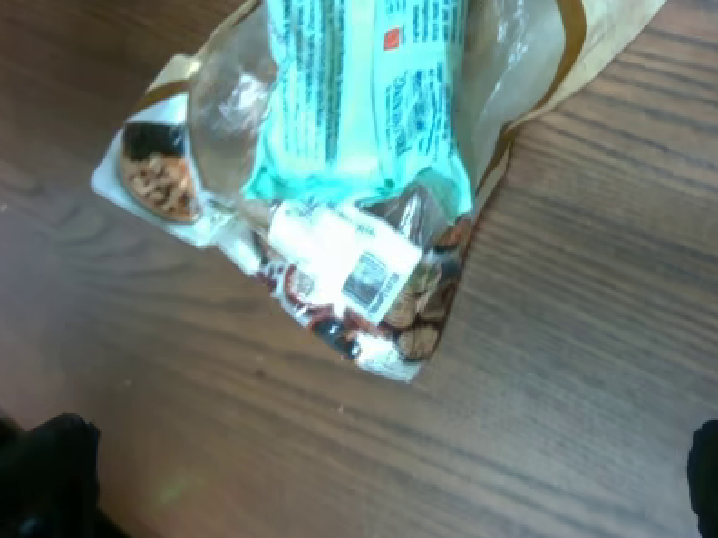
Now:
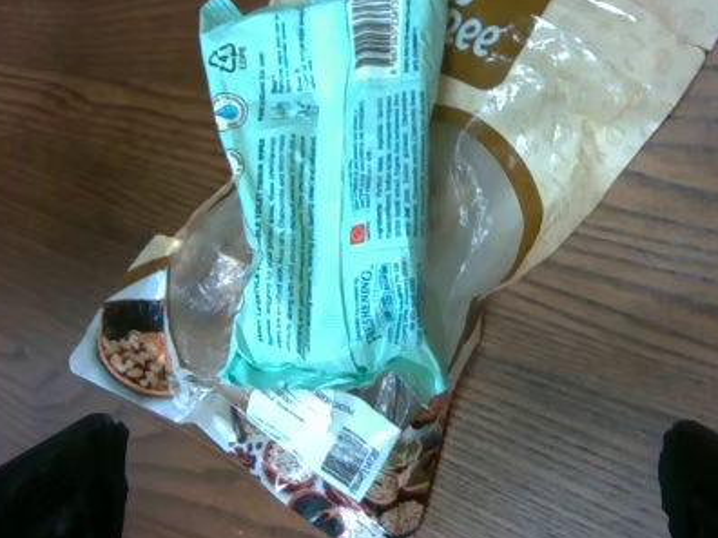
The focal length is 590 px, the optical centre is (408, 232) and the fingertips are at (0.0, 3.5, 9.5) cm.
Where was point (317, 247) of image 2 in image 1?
[348, 55]
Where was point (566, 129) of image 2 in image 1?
out of view
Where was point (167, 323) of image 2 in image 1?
[189, 145]
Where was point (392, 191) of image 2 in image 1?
out of view
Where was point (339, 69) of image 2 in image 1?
out of view
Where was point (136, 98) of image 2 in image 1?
out of view
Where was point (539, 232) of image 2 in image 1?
[579, 54]
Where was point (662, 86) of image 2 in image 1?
out of view
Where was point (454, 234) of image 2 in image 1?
[489, 53]
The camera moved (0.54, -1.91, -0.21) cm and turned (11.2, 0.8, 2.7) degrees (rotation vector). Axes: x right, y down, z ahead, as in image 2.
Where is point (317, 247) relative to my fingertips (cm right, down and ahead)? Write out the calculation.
Same point in image 1: (348, 55)
Lens distortion: small
Without the rotation = (348, 55) rotated by (-11.2, -0.8, -2.7) degrees = (337, 178)
Disparity in y = 178 - 247 = -69 px
Pixels from centre = 178 - 232 = -54 px
Depth = (focal length * move down - pixels from centre * move ahead) / disparity = (590 * (-1.91) - (-54) * (-0.21)) / (-69) = (-1126.9 - 11.34) / (-69) = -1138.24 / (-69) = 16.5 cm
Right of the camera = (x - centre x) * depth / focal length = (317 - 408) * 16.5 / 590 = -2.5 cm
Down from the camera = (y - centre y) * depth / focal length = (247 - 232) * 16.5 / 590 = 0.4 cm
Offset = (right, down, depth) - fingertips = (-2.5, 0.4, 16.5) - (0.0, 3.5, 9.5) = (-2.5, -3.1, 7.0) cm
Between the fingers? no
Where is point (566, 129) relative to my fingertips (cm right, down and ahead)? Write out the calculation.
Same point in image 1: out of view, so can't triangulate
Depth by eye ≈ 16.9 cm
Right of the camera = (x - centre x) * depth / focal length = (566 - 408) * 16.9 / 590 = 4.5 cm
Down from the camera = (y - centre y) * depth / focal length = (129 - 232) * 16.9 / 590 = -3.0 cm
Offset = (right, down, depth) - fingertips = (4.5, -3.0, 16.9) - (0.0, 3.5, 9.5) = (4.5, -6.5, 7.4) cm
Between the fingers? no
